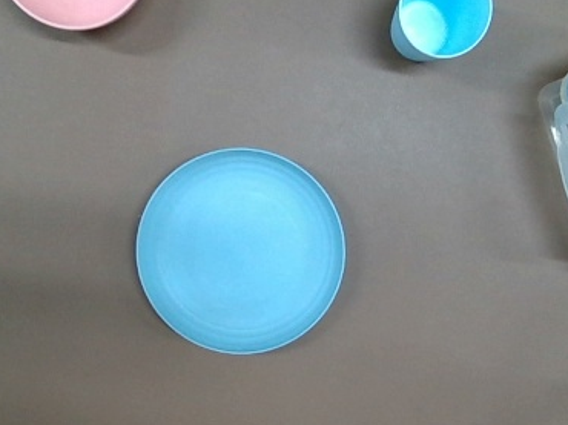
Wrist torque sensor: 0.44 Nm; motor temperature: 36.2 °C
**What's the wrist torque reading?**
0.44 Nm

**What's the distance to the blue plate @ (238,249) from the camera position (metres)?**
approximately 0.585 m

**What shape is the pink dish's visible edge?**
Its visible edge is curved, like part of a circle.

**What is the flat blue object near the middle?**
It is a blue plate.

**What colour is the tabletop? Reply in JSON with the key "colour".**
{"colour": "grey-brown"}

